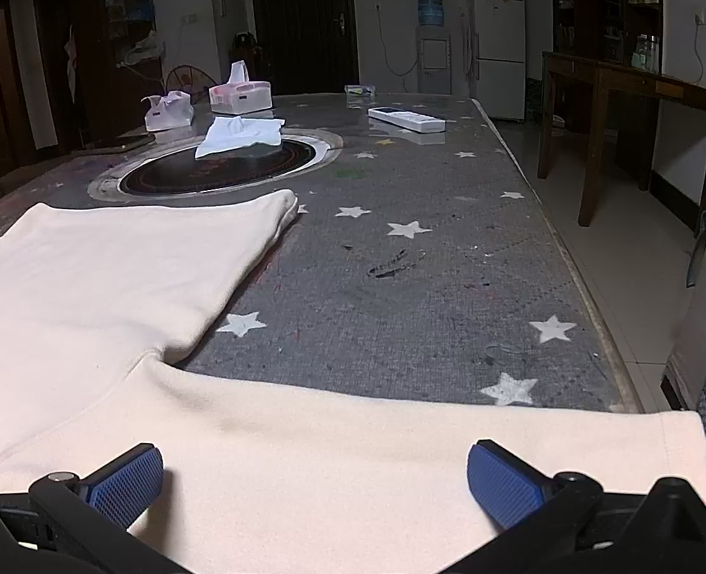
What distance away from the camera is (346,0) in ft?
13.896

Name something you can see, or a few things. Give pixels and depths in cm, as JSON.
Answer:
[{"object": "white cloth", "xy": [239, 134], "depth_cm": 64.5}, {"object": "grey star-patterned table", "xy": [417, 288], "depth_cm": 26.1}, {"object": "remote", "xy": [406, 119], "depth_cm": 64.3}, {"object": "round black hob", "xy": [220, 171], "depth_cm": 51.5}]

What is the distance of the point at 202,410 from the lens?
6.59 inches

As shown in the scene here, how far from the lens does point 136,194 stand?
0.468 meters

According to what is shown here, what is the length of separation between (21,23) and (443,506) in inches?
224.08

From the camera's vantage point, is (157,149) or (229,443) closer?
(229,443)

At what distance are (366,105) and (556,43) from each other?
14.087 ft

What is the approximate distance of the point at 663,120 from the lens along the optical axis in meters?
2.300

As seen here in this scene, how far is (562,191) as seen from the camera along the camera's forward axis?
2519mm

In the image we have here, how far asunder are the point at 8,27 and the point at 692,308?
19.261 feet

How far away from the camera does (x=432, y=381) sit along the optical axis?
195mm

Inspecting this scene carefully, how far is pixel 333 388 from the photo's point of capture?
19.2cm

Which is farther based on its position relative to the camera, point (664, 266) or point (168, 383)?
point (664, 266)

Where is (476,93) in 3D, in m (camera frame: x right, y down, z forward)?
(1.208, -1.880, 4.208)

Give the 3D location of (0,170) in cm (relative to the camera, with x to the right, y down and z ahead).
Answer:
(-347.5, -128.6, 367.7)

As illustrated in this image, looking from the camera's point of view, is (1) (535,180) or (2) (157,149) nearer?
(2) (157,149)

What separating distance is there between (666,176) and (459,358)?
291.8 centimetres

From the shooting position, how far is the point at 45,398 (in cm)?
17.4
